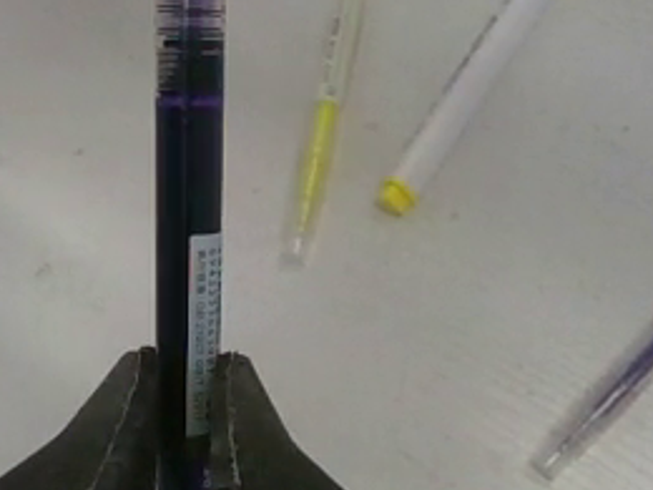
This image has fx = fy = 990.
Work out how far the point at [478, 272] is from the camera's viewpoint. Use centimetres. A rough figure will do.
Approx. 31 centimetres
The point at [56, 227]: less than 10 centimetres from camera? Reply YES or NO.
NO
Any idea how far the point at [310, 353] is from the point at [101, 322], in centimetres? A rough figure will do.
Approx. 7 centimetres
